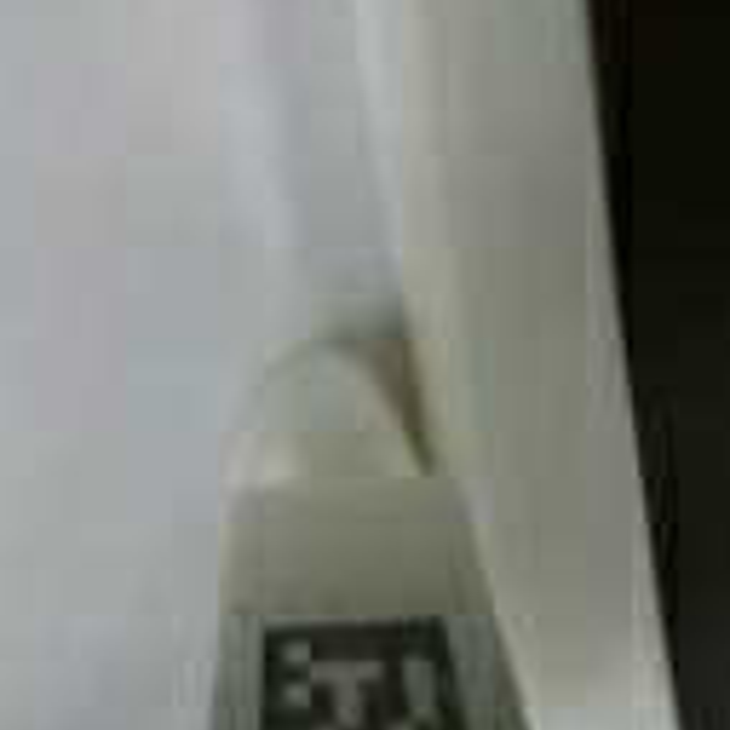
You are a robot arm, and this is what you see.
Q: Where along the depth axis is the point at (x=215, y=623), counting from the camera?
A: 156mm.
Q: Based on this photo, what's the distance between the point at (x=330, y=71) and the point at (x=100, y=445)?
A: 51mm.
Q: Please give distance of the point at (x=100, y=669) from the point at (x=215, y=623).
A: 20mm.
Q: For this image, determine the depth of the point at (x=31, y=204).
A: 142mm.
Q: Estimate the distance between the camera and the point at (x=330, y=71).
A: 147mm.
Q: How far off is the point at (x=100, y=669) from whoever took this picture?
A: 154mm.
